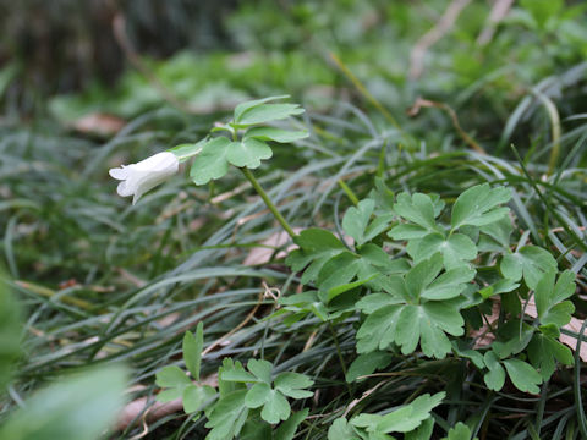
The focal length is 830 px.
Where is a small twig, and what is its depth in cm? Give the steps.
Location: (453, 119)
Opposite edges: (416, 99), (486, 153)
Span in pixels = √((486 − 416)² + (153 − 99)²) = 88 px
Physical span ≈ 4.0 cm
Depth = focal length × physical span ÷ span in pixels = 830 × 4.0 ÷ 88 = 37.7 cm
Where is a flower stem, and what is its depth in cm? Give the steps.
Location: (268, 202)
Opposite edges: (242, 168), (295, 237)
Span in pixels = √((295 − 242)² + (237 − 168)²) = 87 px
Physical span ≈ 2.8 cm
Depth = focal length × physical span ÷ span in pixels = 830 × 2.8 ÷ 87 = 26.7 cm
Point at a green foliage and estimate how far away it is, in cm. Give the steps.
Location: (246, 146)
Opposite edges: (190, 172), (299, 105)
Span in pixels = √((299 − 190)² + (172 − 105)²) = 128 px
Physical span ≈ 3.9 cm
Depth = focal length × physical span ÷ span in pixels = 830 × 3.9 ÷ 128 = 25.3 cm
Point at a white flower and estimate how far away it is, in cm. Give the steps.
Location: (144, 174)
Opposite edges: (116, 188), (177, 160)
Span in pixels = √((177 − 116)² + (188 − 160)²) = 67 px
Physical span ≈ 2.0 cm
Depth = focal length × physical span ÷ span in pixels = 830 × 2.0 ÷ 67 = 24.8 cm
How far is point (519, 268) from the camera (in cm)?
24.5
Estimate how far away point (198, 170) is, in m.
0.248
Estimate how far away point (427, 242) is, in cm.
24.9
